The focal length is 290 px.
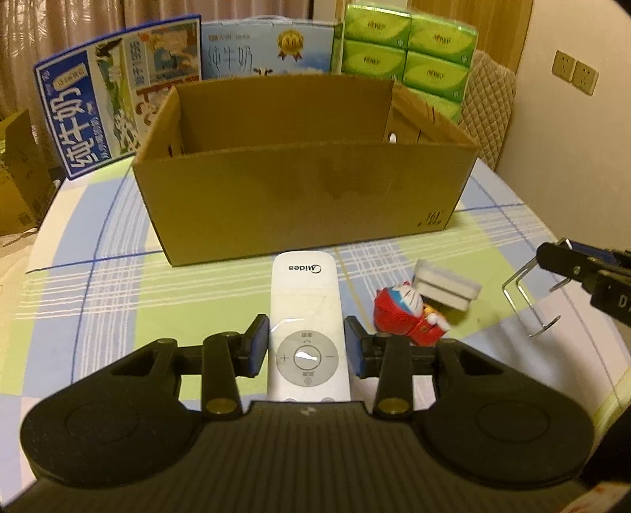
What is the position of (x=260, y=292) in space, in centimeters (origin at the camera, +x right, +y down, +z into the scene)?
(-4.9, 3.8, 28.2)

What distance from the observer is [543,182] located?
710mm

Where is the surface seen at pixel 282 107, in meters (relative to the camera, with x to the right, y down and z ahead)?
(-0.040, -0.211, 0.393)

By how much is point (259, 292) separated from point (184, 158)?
5.64 inches

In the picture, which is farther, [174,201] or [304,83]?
[304,83]

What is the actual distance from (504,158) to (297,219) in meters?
0.968

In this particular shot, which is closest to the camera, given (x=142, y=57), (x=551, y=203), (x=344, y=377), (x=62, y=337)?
(x=344, y=377)

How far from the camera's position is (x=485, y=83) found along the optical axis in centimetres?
65.4

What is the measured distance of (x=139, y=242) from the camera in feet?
1.022

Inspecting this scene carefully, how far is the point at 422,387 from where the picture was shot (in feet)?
0.714

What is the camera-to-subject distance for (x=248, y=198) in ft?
0.809

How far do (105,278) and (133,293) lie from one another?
0.047 meters

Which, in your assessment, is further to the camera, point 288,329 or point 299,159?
point 299,159

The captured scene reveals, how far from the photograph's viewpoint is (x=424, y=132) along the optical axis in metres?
0.350

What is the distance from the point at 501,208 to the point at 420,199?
0.221m

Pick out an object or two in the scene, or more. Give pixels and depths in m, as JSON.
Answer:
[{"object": "table", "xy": [118, 284], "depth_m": 0.269}]

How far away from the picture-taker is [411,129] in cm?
37.8

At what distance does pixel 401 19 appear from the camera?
1.348 feet
